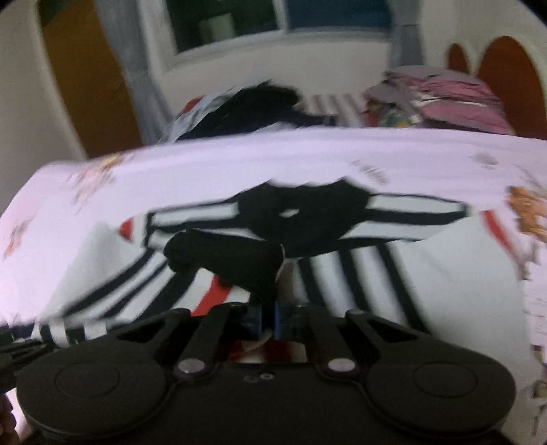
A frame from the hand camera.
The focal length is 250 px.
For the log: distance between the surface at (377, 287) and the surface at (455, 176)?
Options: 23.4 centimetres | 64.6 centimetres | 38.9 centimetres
23.4 centimetres
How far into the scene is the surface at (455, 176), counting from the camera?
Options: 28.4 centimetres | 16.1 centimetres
28.4 centimetres
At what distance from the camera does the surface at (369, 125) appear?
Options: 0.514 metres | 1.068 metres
1.068 metres
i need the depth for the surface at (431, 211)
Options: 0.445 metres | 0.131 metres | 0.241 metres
0.241 metres
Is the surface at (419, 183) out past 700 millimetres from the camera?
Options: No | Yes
No
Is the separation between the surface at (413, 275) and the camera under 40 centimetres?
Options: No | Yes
Yes
